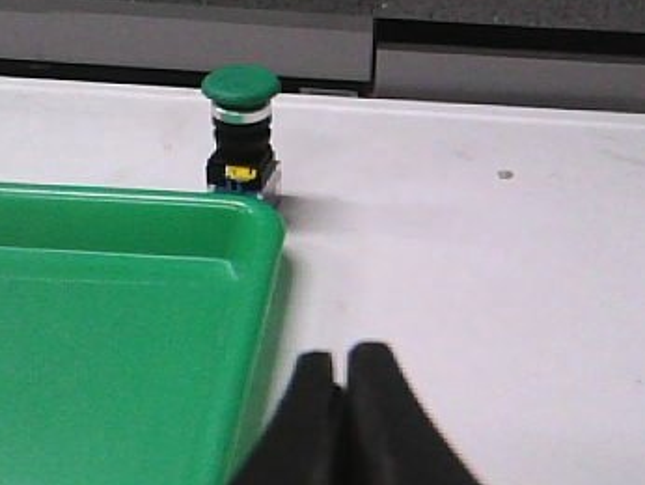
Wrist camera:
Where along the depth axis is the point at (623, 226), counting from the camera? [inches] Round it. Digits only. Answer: 19
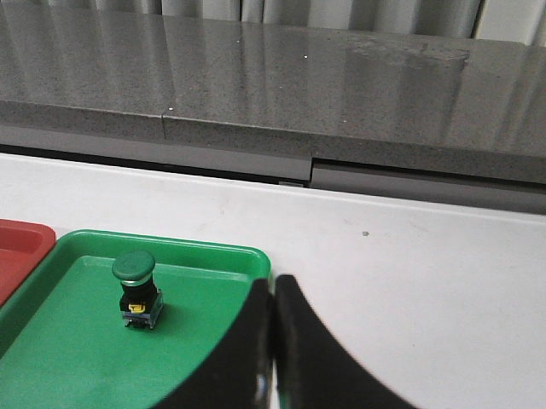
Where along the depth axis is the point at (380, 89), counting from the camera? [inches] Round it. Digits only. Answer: 29
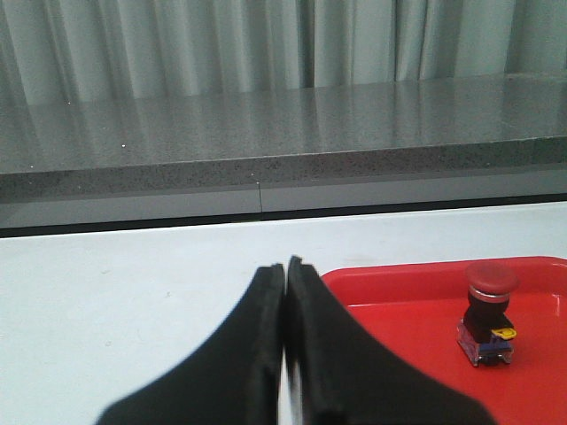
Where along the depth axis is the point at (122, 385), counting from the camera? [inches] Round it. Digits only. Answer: 14
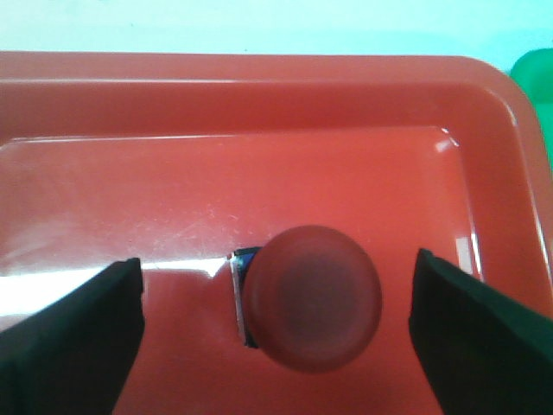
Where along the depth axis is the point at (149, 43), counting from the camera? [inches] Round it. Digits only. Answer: 8
